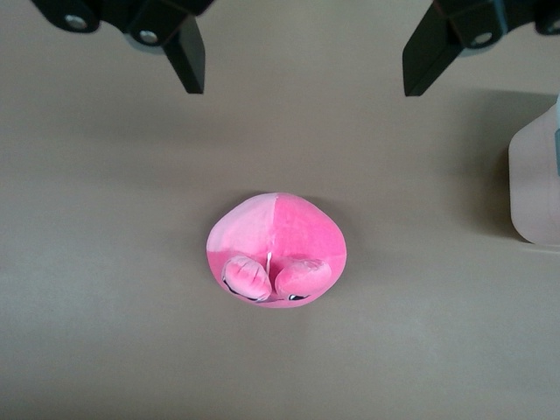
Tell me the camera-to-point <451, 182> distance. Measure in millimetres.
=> That's 555 mm.
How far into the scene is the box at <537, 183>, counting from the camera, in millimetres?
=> Around 471 mm.
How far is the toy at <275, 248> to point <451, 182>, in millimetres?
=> About 349 mm apart.
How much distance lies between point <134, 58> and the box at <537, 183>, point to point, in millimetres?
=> About 663 mm apart.
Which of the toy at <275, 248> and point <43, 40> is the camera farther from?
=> Point <43, 40> lies farther out.
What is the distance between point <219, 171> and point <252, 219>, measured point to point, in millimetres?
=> Around 169 mm.
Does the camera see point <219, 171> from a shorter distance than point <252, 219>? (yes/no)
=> No
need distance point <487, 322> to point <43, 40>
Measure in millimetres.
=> About 871 mm apart.
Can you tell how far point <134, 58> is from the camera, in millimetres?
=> It's 582 mm away.
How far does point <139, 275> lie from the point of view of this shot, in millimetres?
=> Maybe 519 mm.
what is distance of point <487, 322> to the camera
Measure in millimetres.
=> I'd say 517 mm.
